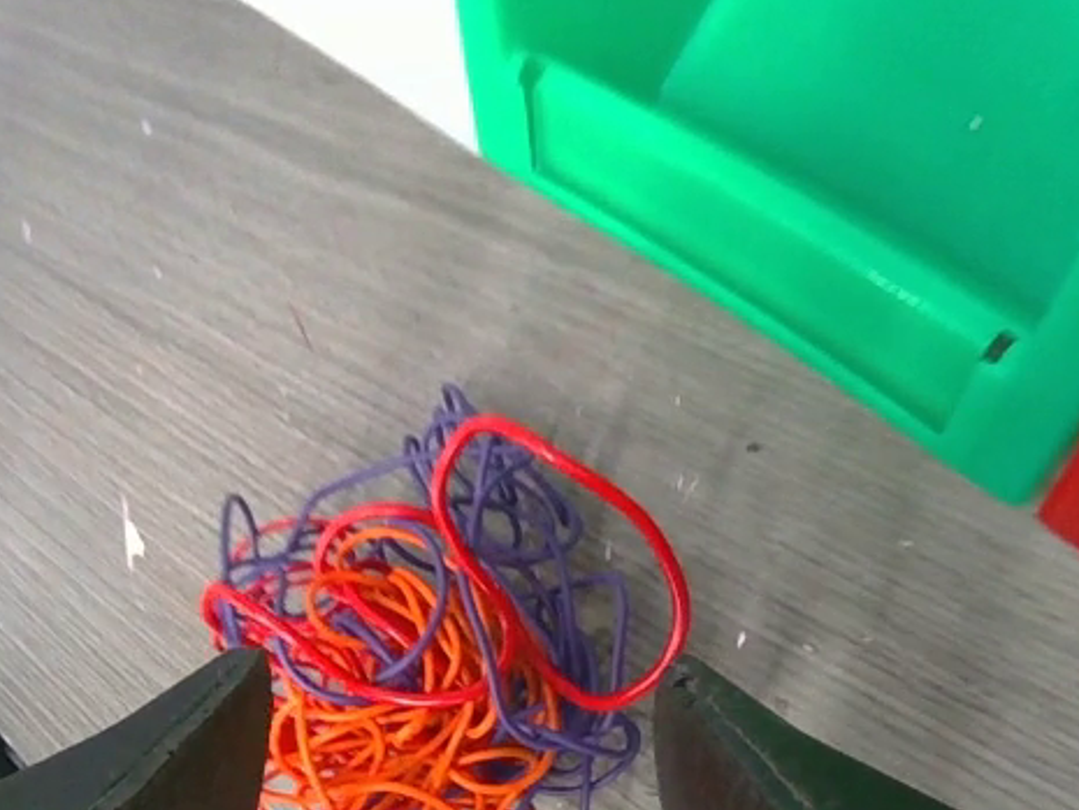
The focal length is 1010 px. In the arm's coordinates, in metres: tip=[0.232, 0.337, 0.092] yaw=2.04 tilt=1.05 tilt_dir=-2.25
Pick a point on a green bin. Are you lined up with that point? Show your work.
Green bin: pixel (933, 165)
Where the gripper would land if lowered vertically: (671, 649)
Offset right in the picture ≈ 0.055 m
Offset up in the picture ≈ 0.088 m
Picture right, in the arm's axes = (cos(yaw), sin(yaw)) = (cos(2.04), sin(2.04)) = (-0.452, 0.892)
Picture up, in the arm's axes = (-sin(yaw), cos(yaw)) = (-0.892, -0.452)
Move = offset right × picture right + offset up × picture up = 0.055 × (-0.452, 0.892) + 0.088 × (-0.892, -0.452) = (-0.103, 0.009) m
Goal = tip + move = (0.232, 0.337) + (-0.103, 0.009) = (0.129, 0.346) m
Distance to move = √((-0.103)² + 0.009²) = 0.103 m
Lined up (within 0.02 m)? 0.103 ≥ 0.02, so no
